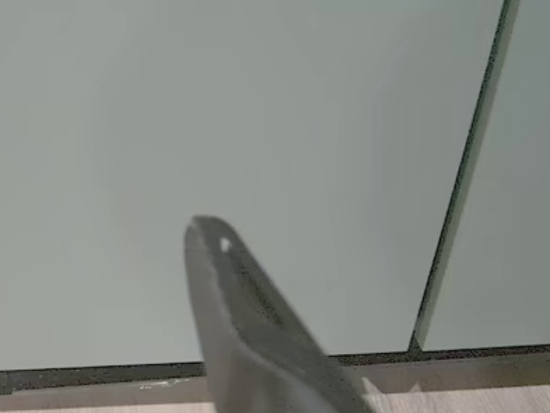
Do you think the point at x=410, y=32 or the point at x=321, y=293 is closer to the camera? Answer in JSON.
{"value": "point at x=410, y=32"}
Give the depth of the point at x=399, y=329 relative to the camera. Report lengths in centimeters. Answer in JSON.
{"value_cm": 63}
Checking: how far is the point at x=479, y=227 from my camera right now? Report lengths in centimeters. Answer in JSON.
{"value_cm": 58}
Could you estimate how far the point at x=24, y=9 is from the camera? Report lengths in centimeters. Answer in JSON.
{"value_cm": 38}
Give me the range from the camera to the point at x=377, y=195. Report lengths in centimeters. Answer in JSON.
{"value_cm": 53}
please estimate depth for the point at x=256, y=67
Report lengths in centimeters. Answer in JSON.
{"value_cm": 45}
